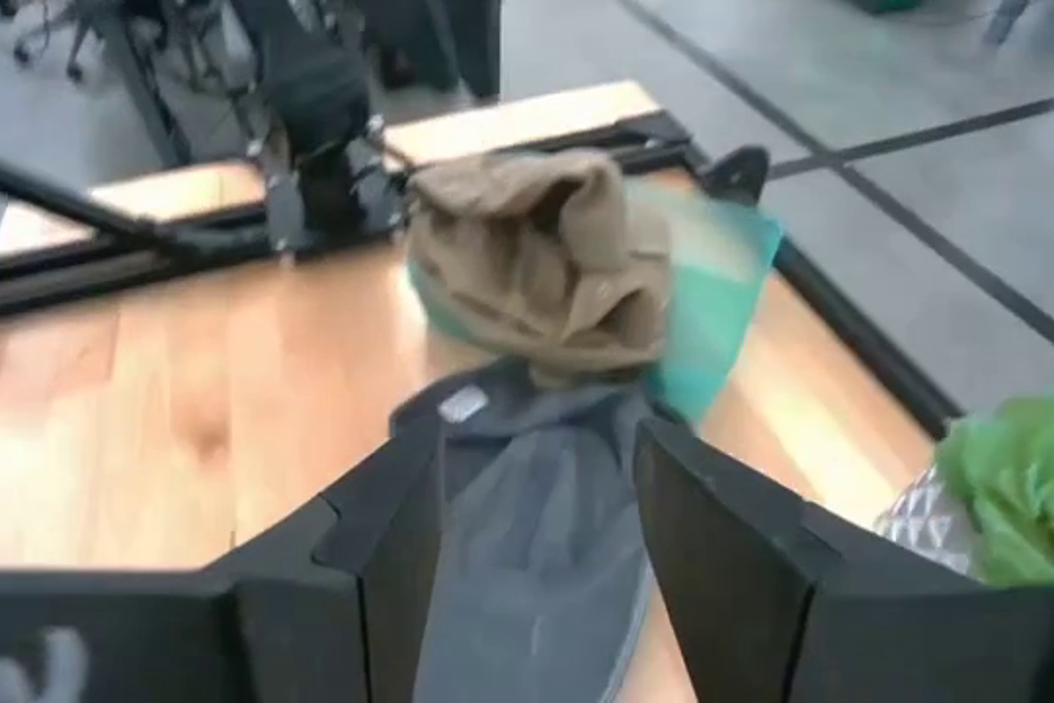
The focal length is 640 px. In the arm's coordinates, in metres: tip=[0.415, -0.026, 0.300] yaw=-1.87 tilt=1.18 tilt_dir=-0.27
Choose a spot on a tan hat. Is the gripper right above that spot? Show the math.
Tan hat: at (535, 252)
Spot straight below the gripper: below the picture
Gap right in the picture: about 0.016 m
Gap up in the picture: about 0.299 m
Picture right, in the arm's axes = (cos(yaw), sin(yaw)) = (cos(-1.87), sin(-1.87)) = (-0.295, -0.956)
Picture up, in the arm's axes = (-sin(yaw), cos(yaw)) = (0.956, -0.295)
Move = gap right * picture right + gap up * picture up = 0.016 * (-0.295, -0.956) + 0.299 * (0.956, -0.295) = (0.281, -0.104) m
Goal = tip + move = (0.415, -0.026) + (0.281, -0.104) = (0.696, -0.130) m
Distance to move = sqrt(0.281^2 + (-0.104)^2) = 0.300 m
Lined up (within 0.02 m)? 0.300 >= 0.02, so no
